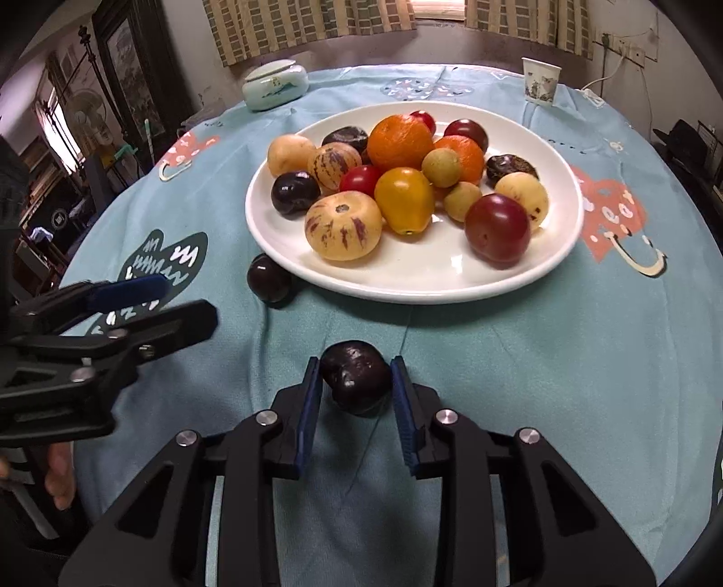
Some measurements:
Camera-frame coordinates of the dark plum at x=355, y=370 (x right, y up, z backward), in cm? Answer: (-0.1, -3.0, -10.8)
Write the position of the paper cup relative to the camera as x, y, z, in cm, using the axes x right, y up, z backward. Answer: (30.3, 34.1, -30.4)
